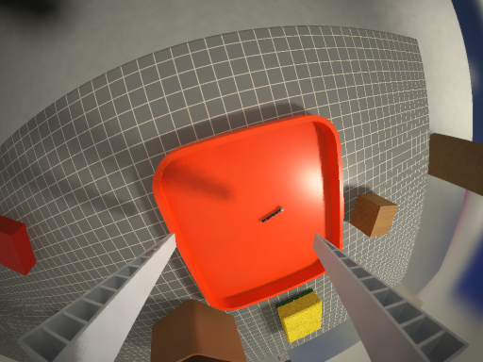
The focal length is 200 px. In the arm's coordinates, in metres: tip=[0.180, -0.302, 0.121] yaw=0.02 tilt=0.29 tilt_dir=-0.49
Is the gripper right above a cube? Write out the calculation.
Cube: pixel (373, 214)
Where the gripper would land: (232, 216)
Error right in the picture ≈ 0.153 m
Error up in the picture ≈ -0.008 m
Picture right, in the arm's axes = (cos(yaw), sin(yaw)) = (cos(0.02), sin(0.02)) = (1.000, 0.020)
Picture up, in the arm's axes = (-sin(yaw), cos(yaw)) = (-0.020, 1.000)
Move = error right * picture right + error up * picture up = 0.153 * (1.000, 0.020) + (-0.008) * (-0.020, 1.000) = (0.153, -0.005) m
New position = tip + move = (0.180, -0.302) + (0.153, -0.005) = (0.333, -0.307) m
Length of the move = sqrt(0.153^2 + (-0.005)^2) = 0.153 m
Lined up (within 0.02 m)? 0.153 >= 0.02, so no
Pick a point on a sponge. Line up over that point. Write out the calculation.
Sponge: pixel (300, 315)
Where the gripper would land: (232, 216)
Error right in the picture ≈ 0.083 m
Error up in the picture ≈ -0.151 m
Picture right, in the arm's axes = (cos(yaw), sin(yaw)) = (cos(0.02), sin(0.02)) = (1.000, 0.020)
Picture up, in the arm's axes = (-sin(yaw), cos(yaw)) = (-0.020, 1.000)
Move = error right * picture right + error up * picture up = 0.083 * (1.000, 0.020) + (-0.151) * (-0.020, 1.000) = (0.086, -0.149) m
New position = tip + move = (0.180, -0.302) + (0.086, -0.149) = (0.266, -0.451) m
Length of the move = sqrt(0.086^2 + (-0.149)^2) = 0.172 m
Already lined up (within 0.02 m)? 0.172 >= 0.02, so no
